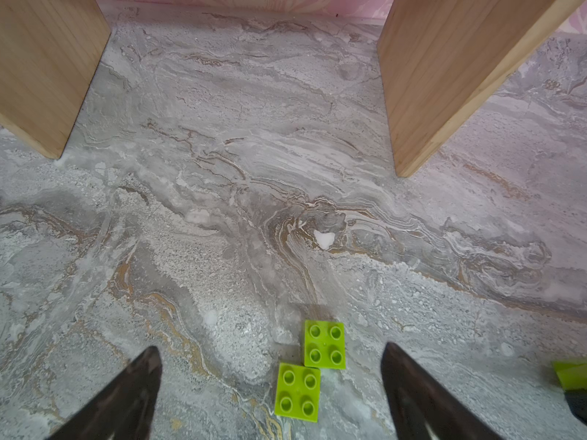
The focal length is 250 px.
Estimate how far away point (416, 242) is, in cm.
24.7
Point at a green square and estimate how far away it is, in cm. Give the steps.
Pixel: (298, 379)
Edges: (276, 389), (319, 395)
Span in pixels = sqrt((319 - 276)^2 + (395 - 389)^2) = 43 px
True span ≈ 3.2 cm
Distance = focal length * true span / span in pixels = 250 * 3.2 / 43 = 18.6 cm
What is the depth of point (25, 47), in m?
0.23
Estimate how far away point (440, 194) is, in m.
0.27
